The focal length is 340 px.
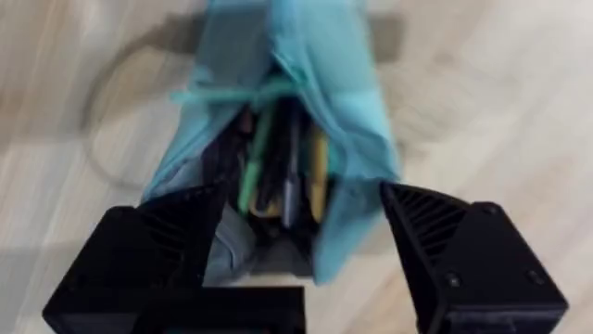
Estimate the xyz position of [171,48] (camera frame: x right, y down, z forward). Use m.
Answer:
(-0.085, -0.075, 0.223)

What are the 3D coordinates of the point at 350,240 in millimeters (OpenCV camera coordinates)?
(33, 53, 226)

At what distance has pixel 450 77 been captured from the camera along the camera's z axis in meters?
0.244

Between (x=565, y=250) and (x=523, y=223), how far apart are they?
63mm

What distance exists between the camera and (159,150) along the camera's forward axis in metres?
0.251

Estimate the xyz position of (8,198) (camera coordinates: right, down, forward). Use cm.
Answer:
(-22.1, 2.7, 25.6)

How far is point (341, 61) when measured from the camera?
0.160 metres

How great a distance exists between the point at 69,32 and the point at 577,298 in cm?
51.0

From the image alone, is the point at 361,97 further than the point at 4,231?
No

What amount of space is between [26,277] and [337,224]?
270 mm

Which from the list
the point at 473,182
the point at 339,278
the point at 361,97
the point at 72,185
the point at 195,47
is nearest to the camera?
the point at 361,97

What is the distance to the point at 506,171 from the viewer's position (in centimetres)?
28.1

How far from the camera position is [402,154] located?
0.267 meters

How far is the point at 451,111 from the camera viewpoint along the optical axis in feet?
0.838

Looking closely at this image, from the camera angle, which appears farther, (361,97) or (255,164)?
(255,164)

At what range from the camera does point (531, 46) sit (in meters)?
0.239

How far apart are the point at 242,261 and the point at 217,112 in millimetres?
110

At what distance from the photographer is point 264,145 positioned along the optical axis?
0.748ft

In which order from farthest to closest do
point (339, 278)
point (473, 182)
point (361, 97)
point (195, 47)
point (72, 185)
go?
point (339, 278)
point (473, 182)
point (72, 185)
point (195, 47)
point (361, 97)

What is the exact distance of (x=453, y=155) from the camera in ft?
0.888

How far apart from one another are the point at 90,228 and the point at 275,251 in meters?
0.152

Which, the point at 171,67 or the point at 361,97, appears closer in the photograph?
the point at 361,97

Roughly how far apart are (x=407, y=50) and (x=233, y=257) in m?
0.188
